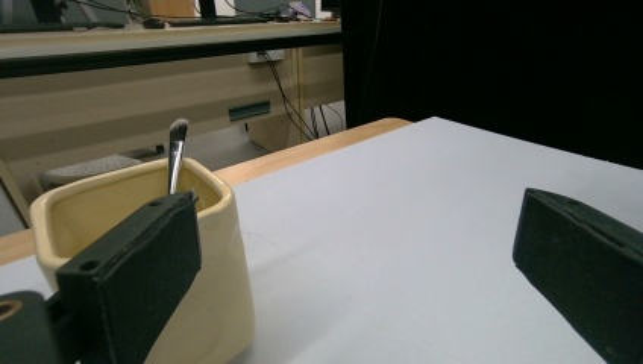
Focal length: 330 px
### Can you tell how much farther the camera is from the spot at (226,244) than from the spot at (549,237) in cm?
8.6 cm

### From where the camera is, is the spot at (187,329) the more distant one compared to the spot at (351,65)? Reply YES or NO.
NO

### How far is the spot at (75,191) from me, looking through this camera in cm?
17.7 cm

